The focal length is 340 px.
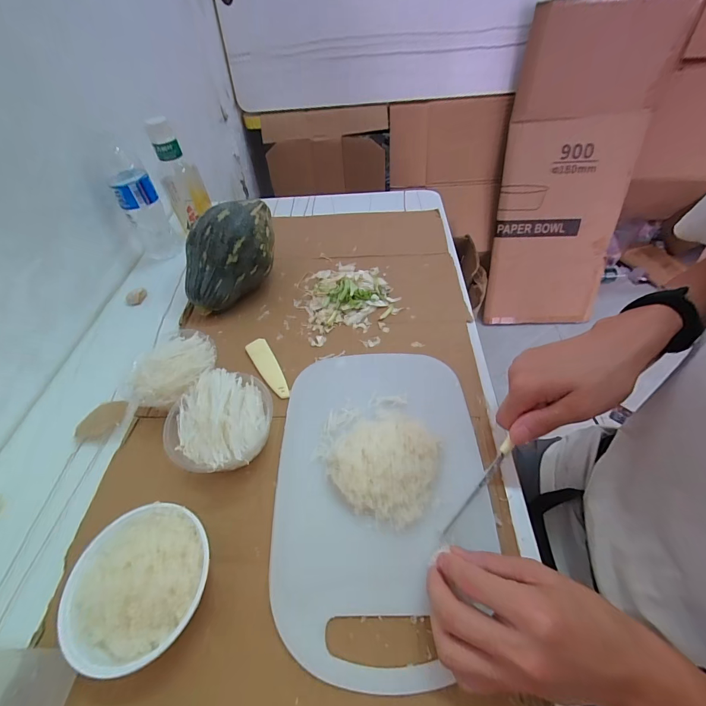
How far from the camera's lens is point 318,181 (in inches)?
54.67

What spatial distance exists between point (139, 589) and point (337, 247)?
1.747 feet

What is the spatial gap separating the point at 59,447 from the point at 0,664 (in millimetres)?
208

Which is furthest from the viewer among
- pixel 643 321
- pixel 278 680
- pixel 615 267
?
pixel 615 267

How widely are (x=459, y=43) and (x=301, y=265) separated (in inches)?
35.39

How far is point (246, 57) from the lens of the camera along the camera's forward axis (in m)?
1.025

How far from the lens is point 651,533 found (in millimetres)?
344

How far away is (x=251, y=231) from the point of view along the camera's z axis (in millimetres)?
490

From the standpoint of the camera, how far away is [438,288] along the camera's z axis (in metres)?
0.549

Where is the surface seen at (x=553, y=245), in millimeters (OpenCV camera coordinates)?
(711, -382, 1215)

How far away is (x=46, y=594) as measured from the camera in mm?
313

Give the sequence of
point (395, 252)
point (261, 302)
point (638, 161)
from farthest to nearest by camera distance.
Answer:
point (638, 161), point (395, 252), point (261, 302)

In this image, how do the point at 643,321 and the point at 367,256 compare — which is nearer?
the point at 643,321

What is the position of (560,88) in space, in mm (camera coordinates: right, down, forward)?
(603, -770, 997)

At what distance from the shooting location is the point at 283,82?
1.106 meters

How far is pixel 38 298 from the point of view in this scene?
482mm

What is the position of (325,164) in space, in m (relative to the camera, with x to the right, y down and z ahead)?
(-0.104, -0.710, 1.294)

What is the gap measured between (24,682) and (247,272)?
461 mm

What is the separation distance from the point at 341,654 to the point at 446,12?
127.0cm

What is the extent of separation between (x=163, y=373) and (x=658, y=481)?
0.526m

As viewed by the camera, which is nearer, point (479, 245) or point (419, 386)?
point (419, 386)

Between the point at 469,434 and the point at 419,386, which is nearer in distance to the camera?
the point at 469,434

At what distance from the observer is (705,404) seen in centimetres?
27.9
